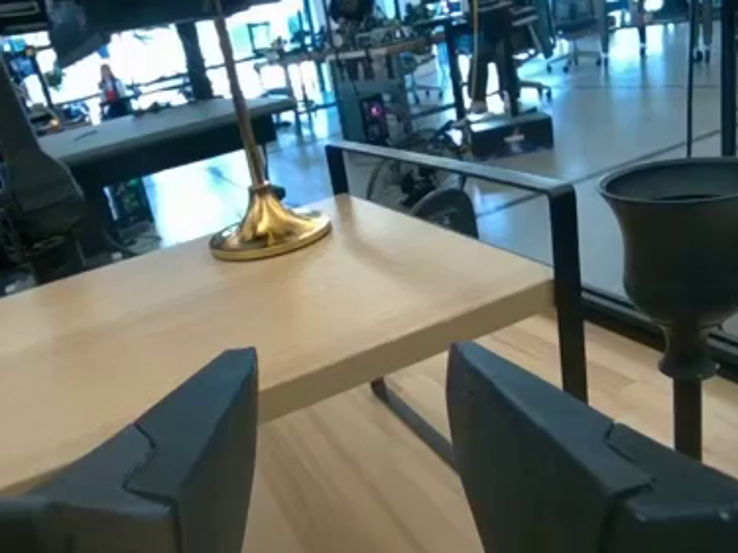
How far does the surface at [404, 428] lie from the point of view of this shot, in cm? Number only.
Answer:
42.3
How far away from the viewer does the surface at [341, 180] sit, in cm? Number only.
Answer:
40.6
camera to the surface at [34, 10] distance pls
In cm, please. Number only.
Answer:
30.3
So is the surface at [461, 372] further from the camera than 21 cm, would you say? True or false?
Answer:
false
Okay, how far behind the surface at [38, 465] does the surface at [359, 441] sit, in cm? Number only.
Answer:
23.6
What distance is the surface at [618, 475] from the camera at, in cm? Number only.
Answer:
6.7
Compute the norm of the vector from the surface at [38, 465] to the surface at [34, 10]. In cm, please. Number only.
Answer:
23.9
